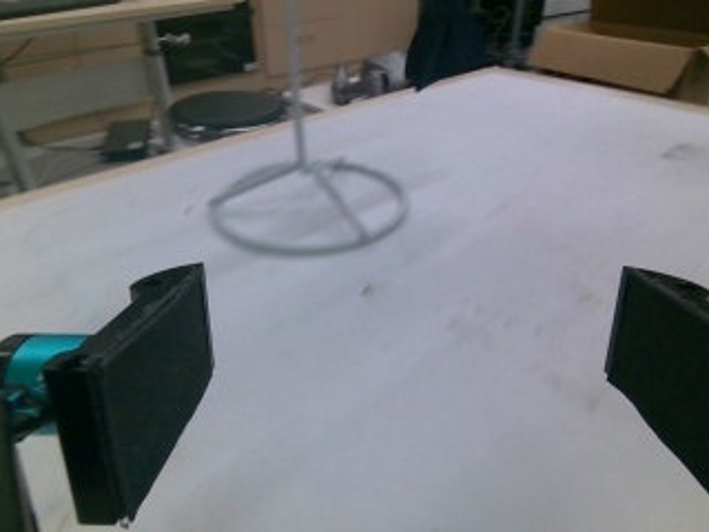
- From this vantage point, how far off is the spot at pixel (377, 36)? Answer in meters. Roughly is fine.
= 3.22
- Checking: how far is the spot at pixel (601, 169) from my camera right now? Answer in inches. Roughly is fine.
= 16
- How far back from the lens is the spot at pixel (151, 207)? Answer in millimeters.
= 346
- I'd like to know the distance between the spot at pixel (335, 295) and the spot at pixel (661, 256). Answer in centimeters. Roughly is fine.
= 20
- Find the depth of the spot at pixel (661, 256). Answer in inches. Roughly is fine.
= 11
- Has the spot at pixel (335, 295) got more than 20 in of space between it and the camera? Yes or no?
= No
